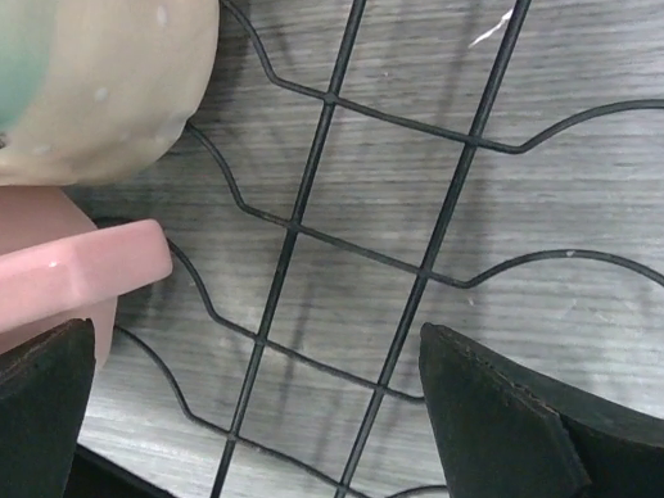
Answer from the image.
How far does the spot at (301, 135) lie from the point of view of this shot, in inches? 6.8 in
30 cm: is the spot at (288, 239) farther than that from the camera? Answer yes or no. No
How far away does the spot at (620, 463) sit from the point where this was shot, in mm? 70 mm
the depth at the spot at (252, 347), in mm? 191 mm
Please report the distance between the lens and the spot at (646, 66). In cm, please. 15.0 cm
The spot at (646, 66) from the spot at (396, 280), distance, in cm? 8.4 cm
